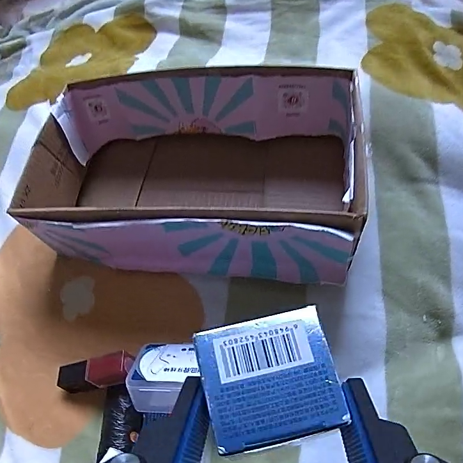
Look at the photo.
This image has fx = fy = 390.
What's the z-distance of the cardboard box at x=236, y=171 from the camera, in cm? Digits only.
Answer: 40.6
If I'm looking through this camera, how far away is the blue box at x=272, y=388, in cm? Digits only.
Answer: 10.2
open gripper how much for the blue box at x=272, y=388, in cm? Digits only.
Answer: 3.5
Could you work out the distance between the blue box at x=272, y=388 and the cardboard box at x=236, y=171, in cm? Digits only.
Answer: 34.3
